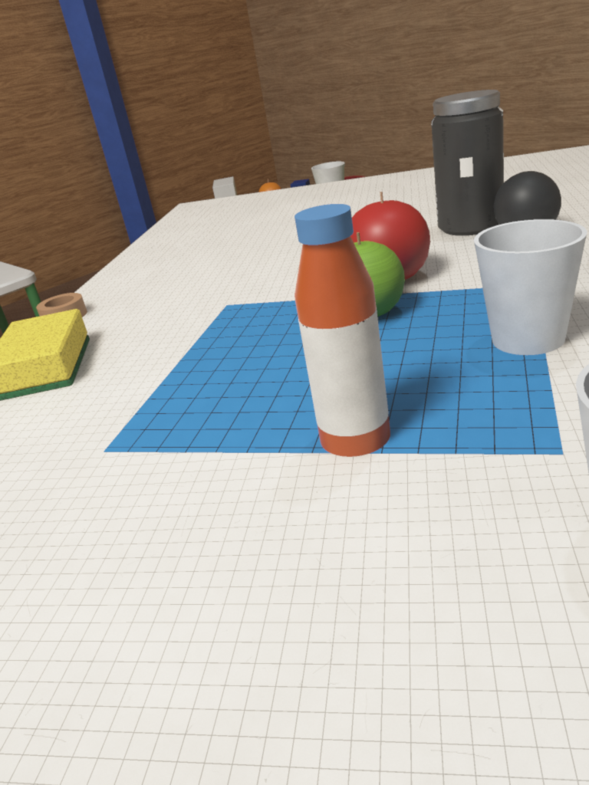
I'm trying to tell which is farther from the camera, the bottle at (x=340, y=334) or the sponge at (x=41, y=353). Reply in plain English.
the sponge
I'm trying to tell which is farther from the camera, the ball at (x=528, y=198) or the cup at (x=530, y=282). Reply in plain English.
the ball
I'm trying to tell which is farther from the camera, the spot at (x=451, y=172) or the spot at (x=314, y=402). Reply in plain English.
the spot at (x=451, y=172)
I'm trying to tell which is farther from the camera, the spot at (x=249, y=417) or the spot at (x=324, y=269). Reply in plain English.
the spot at (x=249, y=417)
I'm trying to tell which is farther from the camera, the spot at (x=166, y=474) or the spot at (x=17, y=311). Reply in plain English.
the spot at (x=17, y=311)
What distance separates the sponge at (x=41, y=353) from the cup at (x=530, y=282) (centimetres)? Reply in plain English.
The distance is about 38.3cm.
